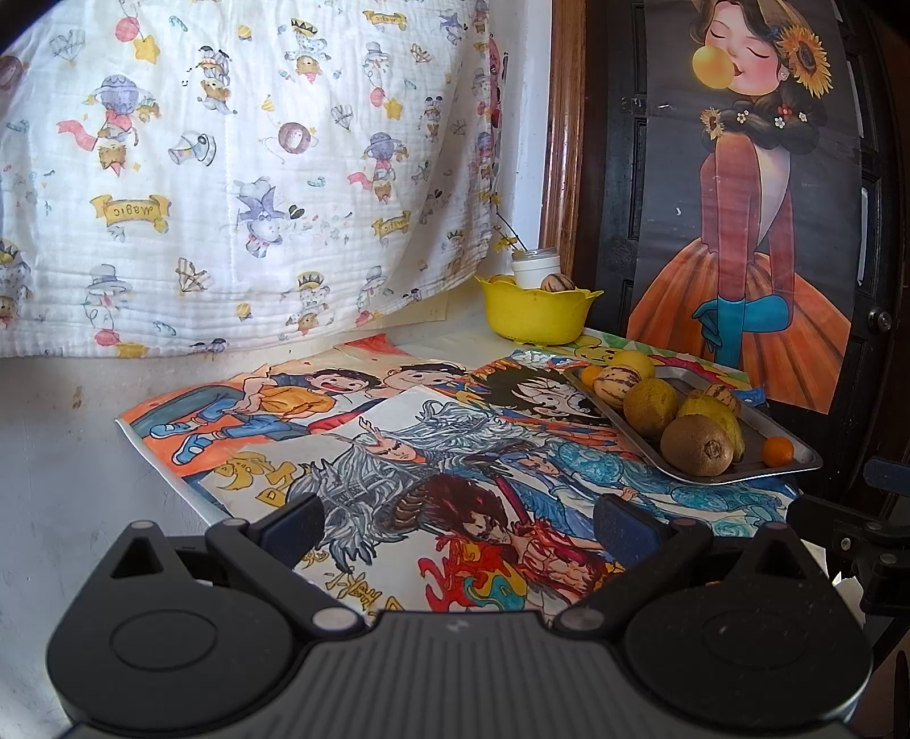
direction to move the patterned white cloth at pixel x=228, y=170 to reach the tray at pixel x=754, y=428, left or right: right
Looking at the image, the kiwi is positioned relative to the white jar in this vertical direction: down.
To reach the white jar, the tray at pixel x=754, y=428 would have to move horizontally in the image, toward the left.
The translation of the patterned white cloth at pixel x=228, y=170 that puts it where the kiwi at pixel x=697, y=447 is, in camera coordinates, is 37.7 cm to the right, 23.5 cm down and 1.9 cm back.
